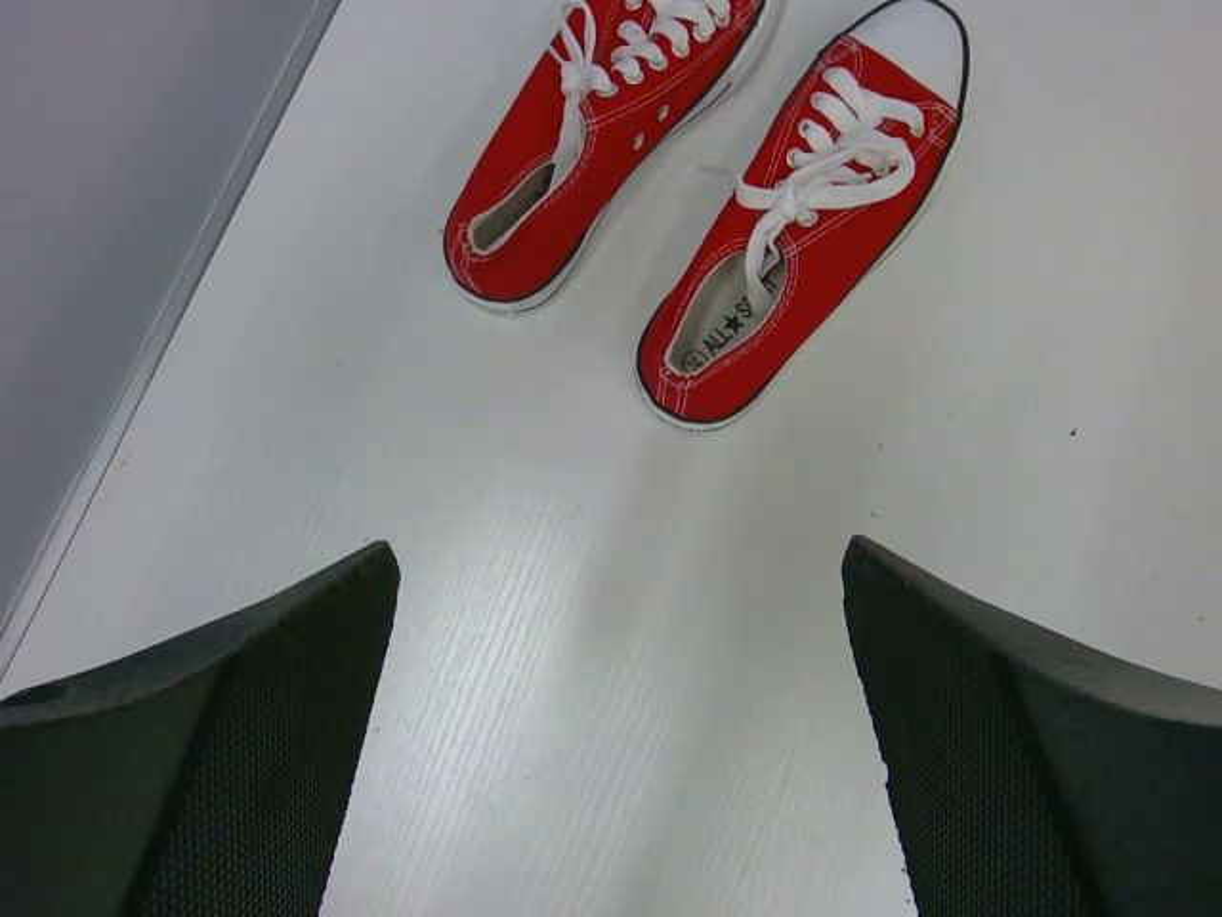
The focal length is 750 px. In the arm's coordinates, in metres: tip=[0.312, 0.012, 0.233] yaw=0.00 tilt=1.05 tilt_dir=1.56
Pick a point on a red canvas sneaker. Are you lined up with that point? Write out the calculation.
Red canvas sneaker: at (846, 167)
Spot straight below the gripper: (611, 578)
Error right in the image ≈ 0.108 m
Error up in the image ≈ 0.184 m
Image right, in the arm's axes = (cos(yaw), sin(yaw)) = (cos(0.00), sin(0.00)) = (1.000, 0.000)
Image up, in the arm's axes = (-sin(yaw), cos(yaw)) = (0.000, 1.000)
Move = error right × image right + error up × image up = 0.108 × (1.000, 0.000) + 0.184 × (0.000, 1.000) = (0.108, 0.184) m
Goal = tip + move = (0.312, 0.012) + (0.108, 0.184) = (0.420, 0.196) m
Distance to move = √(0.108² + 0.184²) = 0.213 m
Lined up (within 0.02 m)? 0.213 ≥ 0.02, so no
